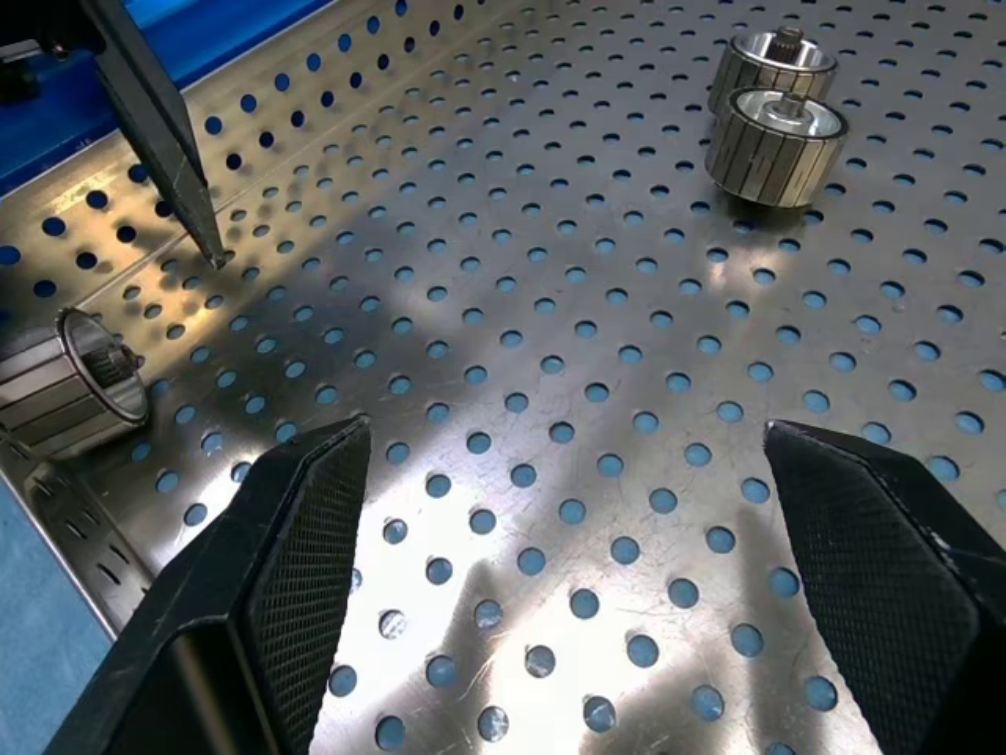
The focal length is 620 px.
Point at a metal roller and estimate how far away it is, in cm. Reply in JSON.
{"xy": [777, 142], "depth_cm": 16.6}
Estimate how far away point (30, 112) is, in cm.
16.8
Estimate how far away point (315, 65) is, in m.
0.223
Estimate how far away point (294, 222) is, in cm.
21.2
